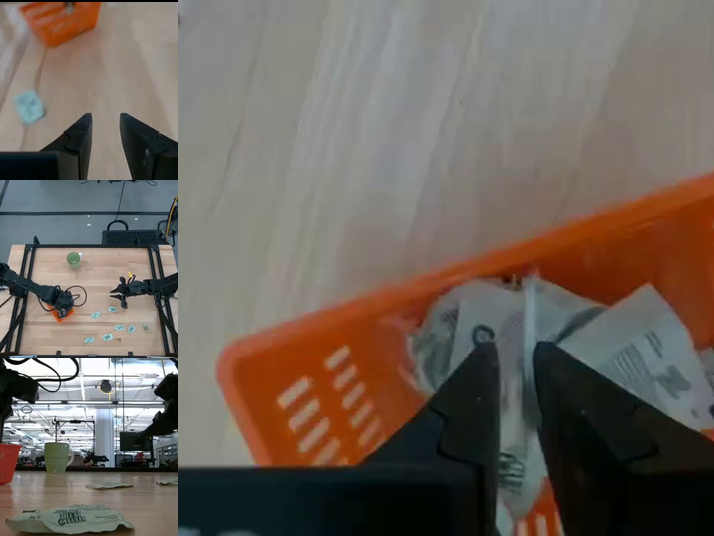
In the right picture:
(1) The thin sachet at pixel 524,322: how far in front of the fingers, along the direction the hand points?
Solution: 3.4 cm.
